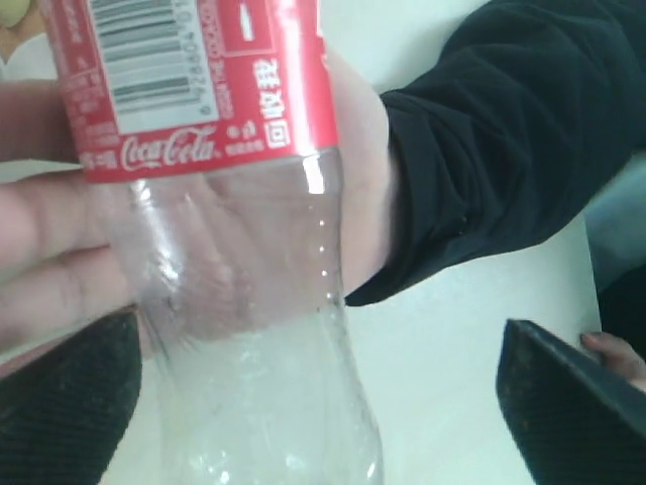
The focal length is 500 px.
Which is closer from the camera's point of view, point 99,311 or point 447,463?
point 99,311

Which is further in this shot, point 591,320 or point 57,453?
point 591,320

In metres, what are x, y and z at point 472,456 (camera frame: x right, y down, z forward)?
(0.113, 0.176, 0.374)

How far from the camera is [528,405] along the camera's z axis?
0.106 m

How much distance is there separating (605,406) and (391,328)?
24.8 centimetres

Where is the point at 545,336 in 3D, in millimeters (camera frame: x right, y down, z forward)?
(48, 25, 106)

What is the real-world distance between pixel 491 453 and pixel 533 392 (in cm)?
33.2

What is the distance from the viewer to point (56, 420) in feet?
0.278

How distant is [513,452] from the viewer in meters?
0.411

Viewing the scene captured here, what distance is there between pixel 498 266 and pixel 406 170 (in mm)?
269

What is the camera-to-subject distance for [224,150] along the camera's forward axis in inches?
3.95

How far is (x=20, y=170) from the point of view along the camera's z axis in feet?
0.626

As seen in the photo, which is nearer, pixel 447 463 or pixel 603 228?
pixel 447 463

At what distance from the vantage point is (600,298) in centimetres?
54.4

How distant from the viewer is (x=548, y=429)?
0.098 metres

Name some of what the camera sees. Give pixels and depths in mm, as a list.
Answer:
- red label (242, 101): 99 mm

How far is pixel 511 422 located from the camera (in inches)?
4.48

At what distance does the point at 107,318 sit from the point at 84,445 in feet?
0.083
